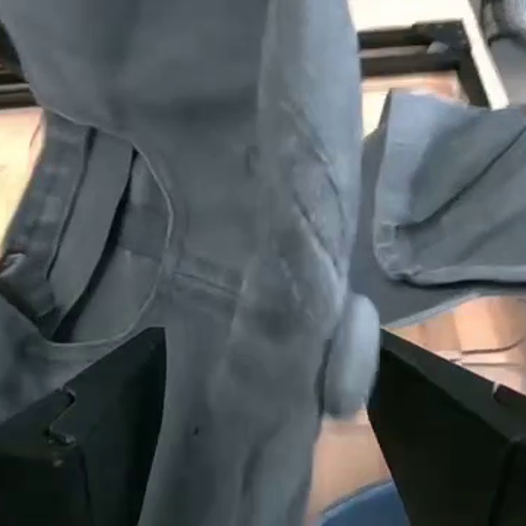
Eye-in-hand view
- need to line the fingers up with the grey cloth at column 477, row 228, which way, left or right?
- Right
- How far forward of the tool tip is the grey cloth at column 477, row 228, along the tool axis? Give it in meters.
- Around 0.247 m
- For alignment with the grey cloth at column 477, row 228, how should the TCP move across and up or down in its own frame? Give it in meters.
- Right: 0.180 m; down: 0.044 m
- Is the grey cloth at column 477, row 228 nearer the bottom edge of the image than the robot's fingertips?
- No
